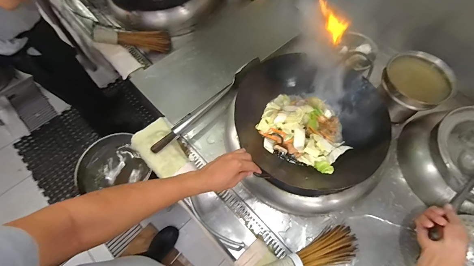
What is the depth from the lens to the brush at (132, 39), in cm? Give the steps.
Opposite edges: (92, 30), (171, 43)
Physical span across the line of sight ≈ 32.9 cm
Span in pixels = √((171 - 92)² + (43 - 30)²) = 80 px
Focal length ≈ 250 px
Depth = focal length × physical span / span in pixels = 250 × 32.9 / 80 = 102.8 cm
